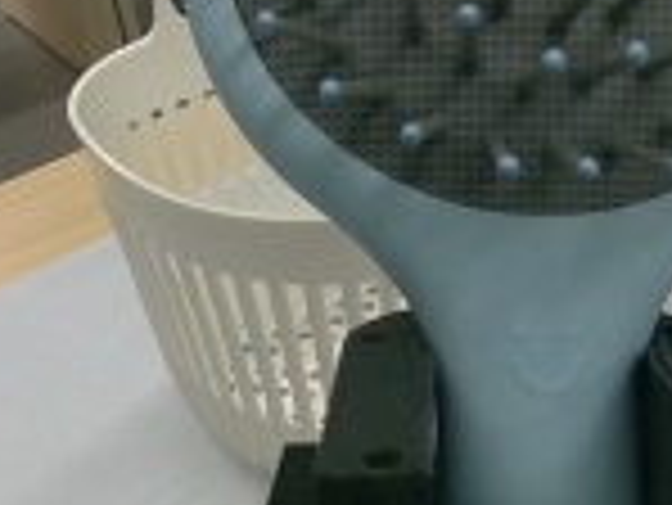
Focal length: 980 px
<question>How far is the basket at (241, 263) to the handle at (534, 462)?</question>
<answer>approx. 5.2 inches</answer>
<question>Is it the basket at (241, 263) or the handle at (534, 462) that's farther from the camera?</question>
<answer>the basket</answer>
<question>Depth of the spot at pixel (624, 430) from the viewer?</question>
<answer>approx. 3.6 inches</answer>
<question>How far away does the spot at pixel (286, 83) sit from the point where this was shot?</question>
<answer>approx. 3.6 inches</answer>
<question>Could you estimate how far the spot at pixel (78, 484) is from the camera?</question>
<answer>approx. 11.4 inches</answer>
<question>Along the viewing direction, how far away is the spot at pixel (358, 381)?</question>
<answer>approx. 3.6 inches</answer>
